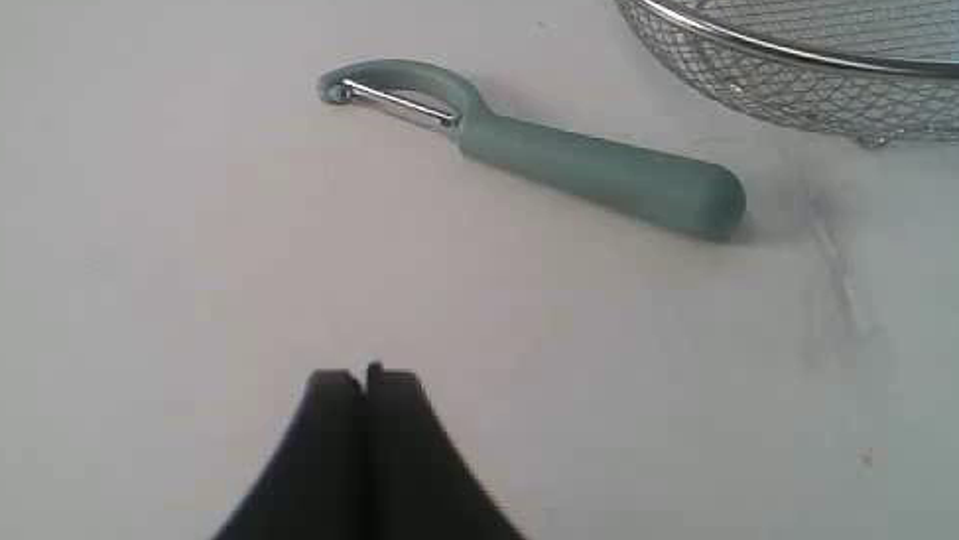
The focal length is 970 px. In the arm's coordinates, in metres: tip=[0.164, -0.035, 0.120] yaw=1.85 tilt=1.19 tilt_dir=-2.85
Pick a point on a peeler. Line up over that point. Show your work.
Peeler: at (550, 148)
Going straight down, the gripper lands: below the image
Error right in the image ~ 0.061 m
Error up in the image ~ 0.180 m
Image right, in the arm's axes = (cos(yaw), sin(yaw)) = (cos(1.85), sin(1.85)) = (-0.276, 0.961)
Image up, in the arm's axes = (-sin(yaw), cos(yaw)) = (-0.961, -0.276)
Move = error right * image right + error up * image up = 0.061 * (-0.276, 0.961) + 0.180 * (-0.961, -0.276) = (-0.190, 0.009) m
Goal = tip + move = (0.164, -0.035) + (-0.190, 0.009) = (-0.026, -0.026) m
Length of the move = sqrt((-0.190)**2 + 0.009**2) = 0.190 m
Lined up before moving (within 0.02 m)? 0.190 >= 0.02, so no
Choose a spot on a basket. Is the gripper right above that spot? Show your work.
Basket: at (648, 12)
Going straight down, the gripper lands: below the image
Error right in the image ~ 0.102 m
Error up in the image ~ 0.233 m
Image right, in the arm's axes = (cos(yaw), sin(yaw)) = (cos(1.85), sin(1.85)) = (-0.276, 0.961)
Image up, in the arm's axes = (-sin(yaw), cos(yaw)) = (-0.961, -0.276)
Move = error right * image right + error up * image up = 0.102 * (-0.276, 0.961) + 0.233 * (-0.961, -0.276) = (-0.252, 0.034) m
Goal = tip + move = (0.164, -0.035) + (-0.252, 0.034) = (-0.088, -0.001) m
Length of the move = sqrt((-0.252)**2 + 0.034**2) = 0.254 m
Lined up (within 0.02 m)? 0.254 >= 0.02, so no
